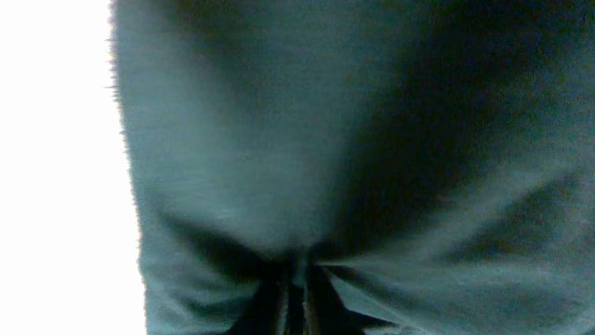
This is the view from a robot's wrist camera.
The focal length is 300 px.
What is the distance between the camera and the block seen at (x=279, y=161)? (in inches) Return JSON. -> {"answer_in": null}
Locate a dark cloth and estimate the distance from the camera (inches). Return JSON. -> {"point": [324, 140], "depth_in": 3.1}
